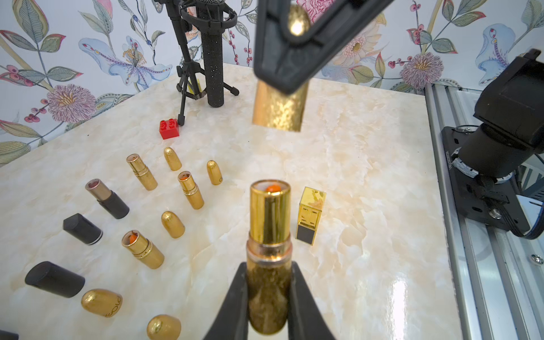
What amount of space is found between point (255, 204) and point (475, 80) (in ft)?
2.319

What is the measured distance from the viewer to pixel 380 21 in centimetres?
48.7

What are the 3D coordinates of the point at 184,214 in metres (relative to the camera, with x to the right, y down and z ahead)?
(-0.123, 0.067, 0.276)

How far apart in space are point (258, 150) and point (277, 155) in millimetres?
39

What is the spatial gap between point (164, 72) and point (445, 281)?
794 millimetres

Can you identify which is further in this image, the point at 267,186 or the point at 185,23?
the point at 185,23

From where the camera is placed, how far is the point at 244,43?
26.66 inches

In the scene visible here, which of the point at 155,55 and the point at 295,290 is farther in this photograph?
the point at 155,55

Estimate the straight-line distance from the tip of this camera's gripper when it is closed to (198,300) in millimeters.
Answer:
158

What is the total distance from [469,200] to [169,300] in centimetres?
40.4

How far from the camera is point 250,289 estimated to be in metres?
0.078

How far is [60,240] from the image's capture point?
254 millimetres

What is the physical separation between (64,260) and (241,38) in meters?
0.699

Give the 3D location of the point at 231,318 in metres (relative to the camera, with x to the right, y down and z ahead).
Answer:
(-0.012, 0.047, 0.062)

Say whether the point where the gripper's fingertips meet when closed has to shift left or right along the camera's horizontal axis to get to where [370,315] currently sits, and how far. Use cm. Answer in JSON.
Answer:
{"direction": "right", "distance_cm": 10.2}

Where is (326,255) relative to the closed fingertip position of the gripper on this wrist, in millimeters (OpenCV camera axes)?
(69, 52, 136)

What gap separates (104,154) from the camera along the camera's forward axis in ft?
1.209

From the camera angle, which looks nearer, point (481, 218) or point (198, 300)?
point (198, 300)

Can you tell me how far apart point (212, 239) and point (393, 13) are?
62.1cm

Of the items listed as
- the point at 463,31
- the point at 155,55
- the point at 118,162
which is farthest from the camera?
the point at 155,55

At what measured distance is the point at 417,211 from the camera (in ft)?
0.879

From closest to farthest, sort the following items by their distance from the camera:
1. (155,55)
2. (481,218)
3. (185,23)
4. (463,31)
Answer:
1. (481,218)
2. (185,23)
3. (463,31)
4. (155,55)

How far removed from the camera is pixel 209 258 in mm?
233

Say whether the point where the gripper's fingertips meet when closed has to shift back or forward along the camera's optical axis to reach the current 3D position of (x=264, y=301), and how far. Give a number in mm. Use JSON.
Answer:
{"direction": "back", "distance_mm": 19}

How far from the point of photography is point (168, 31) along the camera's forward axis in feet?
1.974

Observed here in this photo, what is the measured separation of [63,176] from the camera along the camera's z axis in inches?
13.09

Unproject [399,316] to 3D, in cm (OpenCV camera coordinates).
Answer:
(13.0, 14.2, 19.1)
